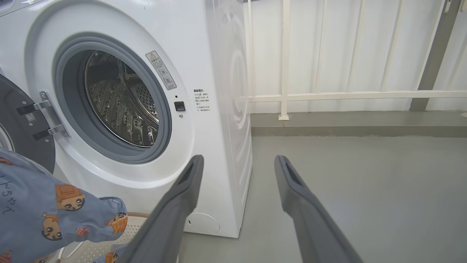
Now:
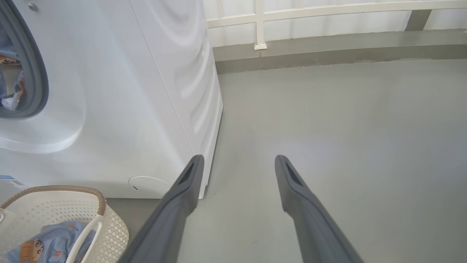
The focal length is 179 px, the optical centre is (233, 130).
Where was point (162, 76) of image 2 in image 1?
[231, 150]
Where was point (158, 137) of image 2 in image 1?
[223, 186]
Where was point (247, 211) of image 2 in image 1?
[273, 253]
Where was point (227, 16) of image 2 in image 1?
[259, 94]
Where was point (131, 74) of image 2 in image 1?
[222, 151]
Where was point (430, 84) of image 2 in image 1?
[431, 160]
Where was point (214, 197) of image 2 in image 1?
[246, 239]
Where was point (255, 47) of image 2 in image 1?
[279, 118]
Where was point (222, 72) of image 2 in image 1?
[253, 135]
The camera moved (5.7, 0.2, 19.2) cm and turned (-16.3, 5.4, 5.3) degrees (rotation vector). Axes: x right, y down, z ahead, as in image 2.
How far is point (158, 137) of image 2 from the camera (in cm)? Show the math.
Match in image 1: (223, 186)
Lens distortion: small
Without the rotation = (223, 186) rotated by (16.3, -5.4, -5.3) degrees = (209, 135)
Disparity in x = 209 - 158 = 51 px
Pixels from centre = 209 - 233 = -24 px
Depth = (focal length * move right - pixels from centre * move ahead) / disparity = (179 * 5.7 - (-24) * 19.2) / 51 = (1020.3 - (-460.8)) / 51 = 1481.1 / 51 = 29.0 cm
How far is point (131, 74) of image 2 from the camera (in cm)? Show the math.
Match in image 1: (222, 151)
Lens distortion: small
Without the rotation = (222, 151) rotated by (16.3, -5.4, -5.3) degrees = (204, 101)
Disparity in x = 204 - 131 = 73 px
Pixels from centre = 204 - 233 = -29 px
Depth = (focal length * move right - pixels from centre * move ahead) / disparity = (179 * 5.7 - (-29) * 19.2) / 73 = (1020.3 - (-556.8)) / 73 = 1577.1 / 73 = 21.6 cm
